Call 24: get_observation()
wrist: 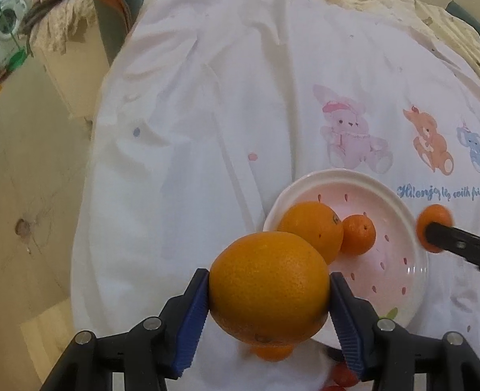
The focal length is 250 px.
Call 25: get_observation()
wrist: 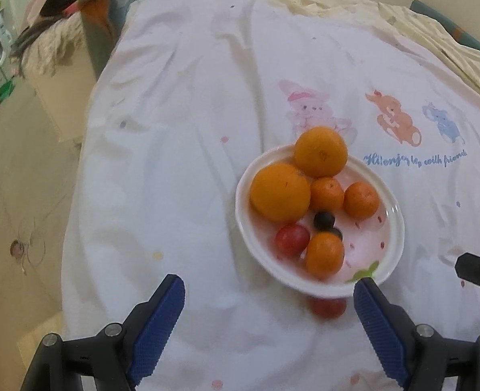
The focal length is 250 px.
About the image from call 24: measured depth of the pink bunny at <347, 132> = 32.2 centimetres.
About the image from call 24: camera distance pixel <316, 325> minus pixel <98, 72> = -51.9 centimetres.
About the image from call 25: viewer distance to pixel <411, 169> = 31.8 centimetres.
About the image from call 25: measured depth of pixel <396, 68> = 50.3 centimetres.
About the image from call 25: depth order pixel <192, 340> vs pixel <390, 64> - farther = Pixel <390, 64>.
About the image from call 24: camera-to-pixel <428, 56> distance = 48.4 centimetres.
